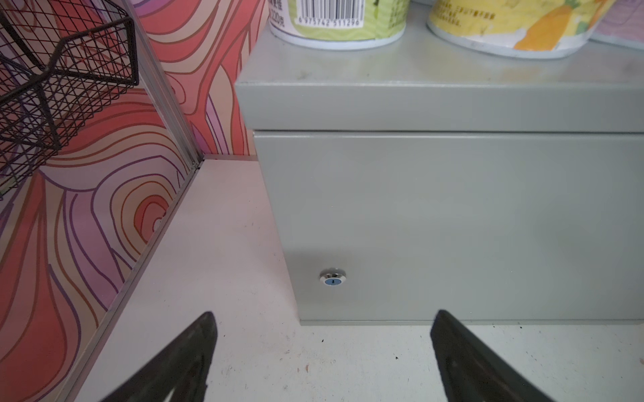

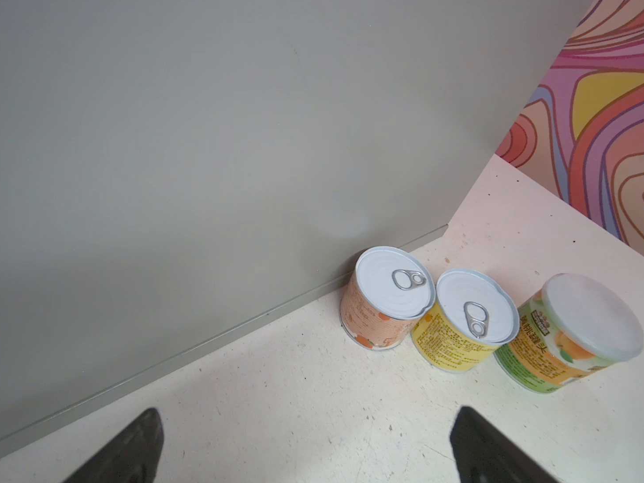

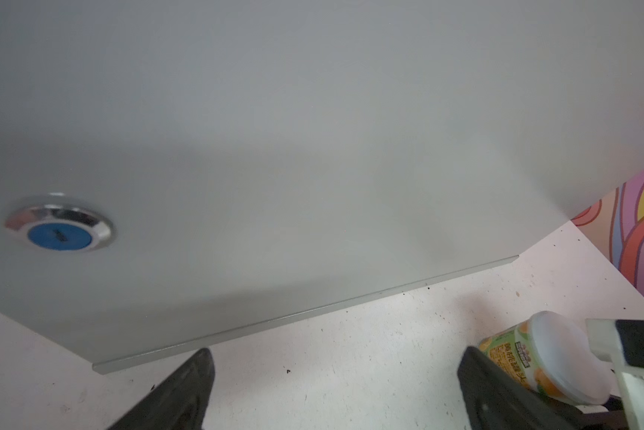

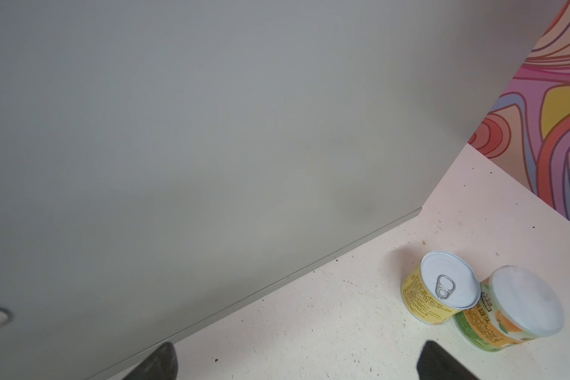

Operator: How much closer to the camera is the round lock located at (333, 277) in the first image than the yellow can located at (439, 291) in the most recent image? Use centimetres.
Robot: 9.1 centimeters
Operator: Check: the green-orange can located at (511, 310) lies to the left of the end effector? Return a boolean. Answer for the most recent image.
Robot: False
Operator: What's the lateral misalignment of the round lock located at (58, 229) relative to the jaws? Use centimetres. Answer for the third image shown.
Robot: 9.5 centimeters left
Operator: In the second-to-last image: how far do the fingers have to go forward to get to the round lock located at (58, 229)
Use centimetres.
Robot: About 1.6 centimeters
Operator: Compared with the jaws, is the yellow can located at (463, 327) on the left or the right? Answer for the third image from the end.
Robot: Right
